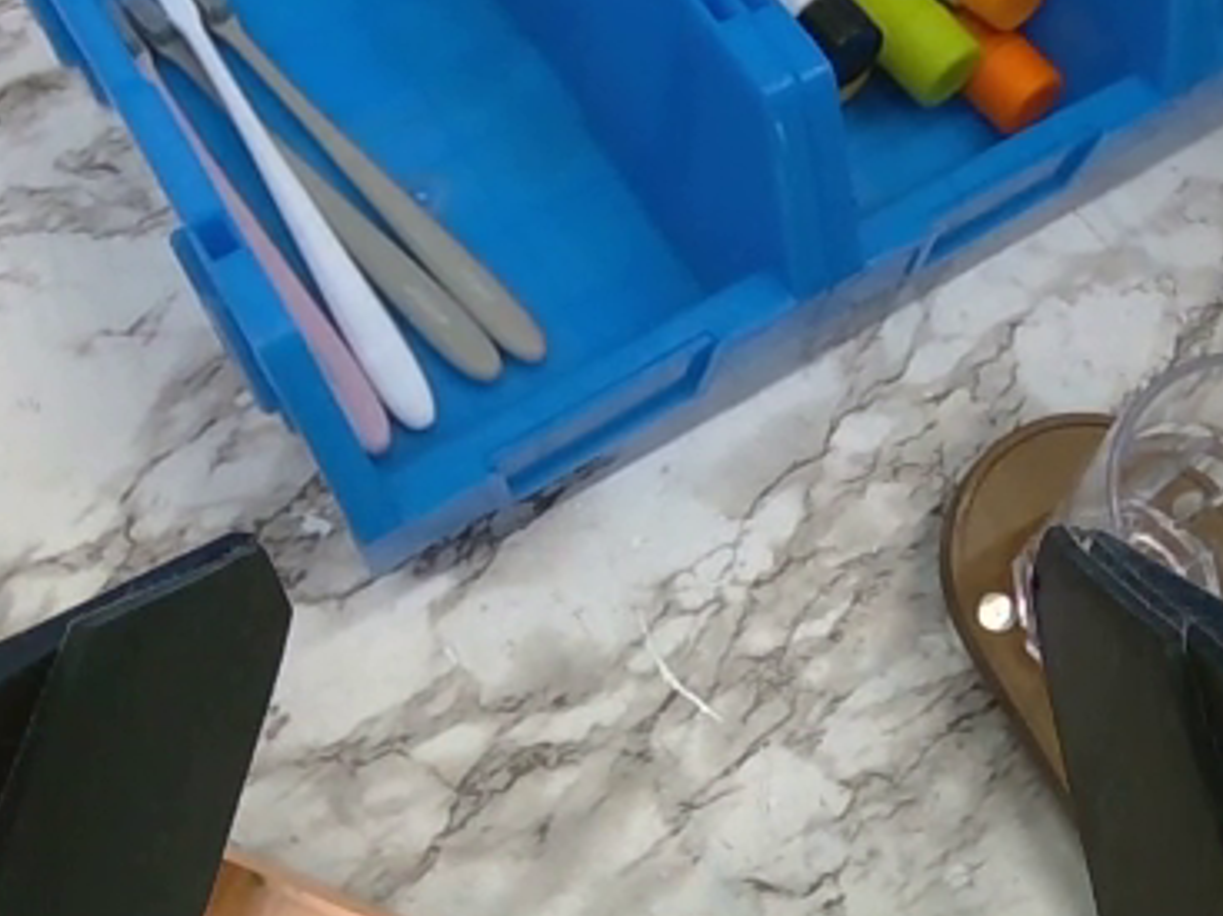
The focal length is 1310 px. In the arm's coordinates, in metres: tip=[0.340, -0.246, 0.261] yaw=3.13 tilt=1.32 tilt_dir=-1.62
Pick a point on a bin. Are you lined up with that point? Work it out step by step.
Bin: at (591, 431)
Where the gripper would land, going straight down: (563, 828)
Error right in the image ≈ 0.002 m
Error up in the image ≈ 0.103 m
Image right, in the arm's axes = (cos(yaw), sin(yaw)) = (cos(3.13), sin(3.13)) = (-1.000, 0.012)
Image up, in the arm's axes = (-sin(yaw), cos(yaw)) = (-0.012, -1.000)
Move = error right * image right + error up * image up = 0.002 * (-1.000, 0.012) + 0.103 * (-0.012, -1.000) = (-0.003, -0.103) m
New position = tip + move = (0.340, -0.246) + (-0.003, -0.103) = (0.337, -0.349) m
Length of the move = sqrt((-0.003)^2 + (-0.103)^2) = 0.103 m
Lined up (within 0.02 m)? 0.103 >= 0.02, so no
